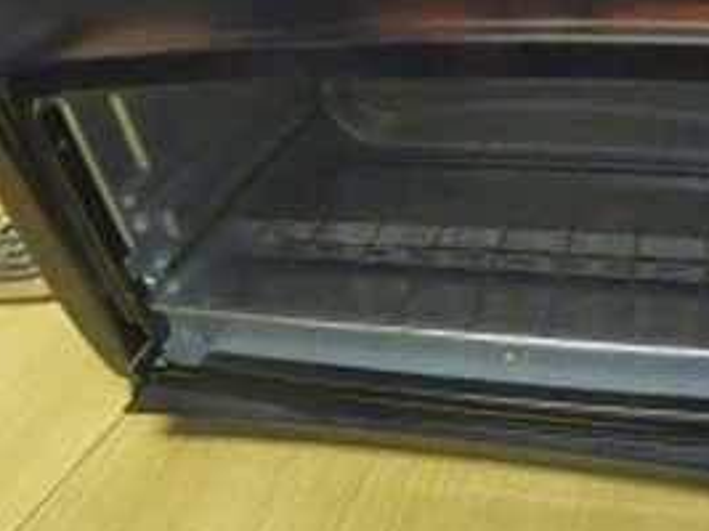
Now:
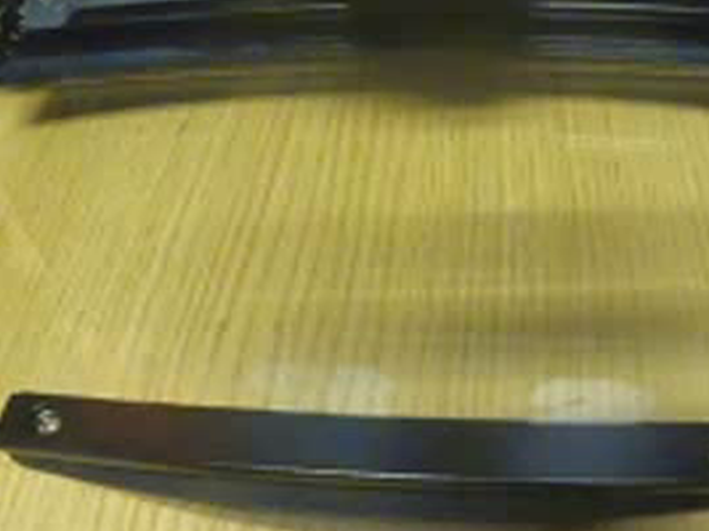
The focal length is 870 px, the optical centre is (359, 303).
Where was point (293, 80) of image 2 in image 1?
[376, 430]
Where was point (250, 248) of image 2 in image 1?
out of view
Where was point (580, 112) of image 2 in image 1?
[595, 487]
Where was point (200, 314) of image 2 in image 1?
out of view
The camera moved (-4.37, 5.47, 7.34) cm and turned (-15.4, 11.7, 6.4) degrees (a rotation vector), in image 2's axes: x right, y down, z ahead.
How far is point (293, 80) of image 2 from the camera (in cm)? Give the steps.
Same point in image 1: (376, 430)
Lens distortion: too large to triangulate
Estimated depth ≈ 29.1 cm
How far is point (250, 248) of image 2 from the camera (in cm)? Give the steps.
Same point in image 1: out of view, so can't triangulate
Estimated depth ≈ 24.4 cm
